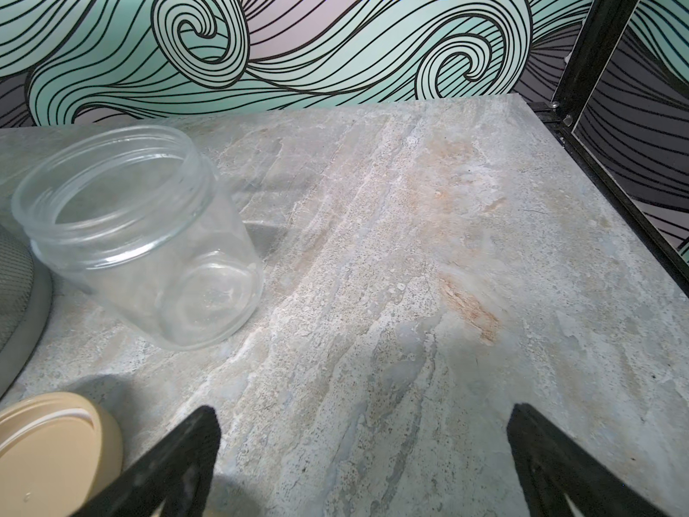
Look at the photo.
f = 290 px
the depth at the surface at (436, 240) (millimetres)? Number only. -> 231
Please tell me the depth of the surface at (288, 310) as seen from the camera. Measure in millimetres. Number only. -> 202
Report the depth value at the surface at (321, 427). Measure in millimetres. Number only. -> 158
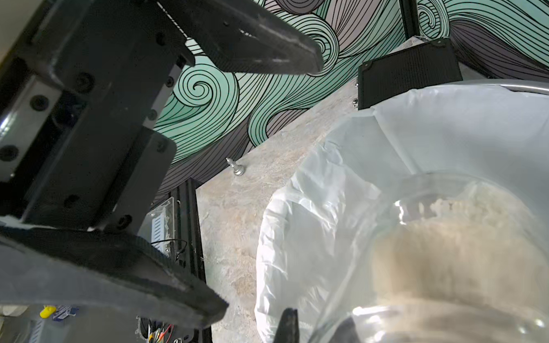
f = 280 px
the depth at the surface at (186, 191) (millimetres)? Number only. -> 846
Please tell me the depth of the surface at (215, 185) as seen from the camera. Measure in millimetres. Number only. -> 811
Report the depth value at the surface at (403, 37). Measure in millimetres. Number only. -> 755
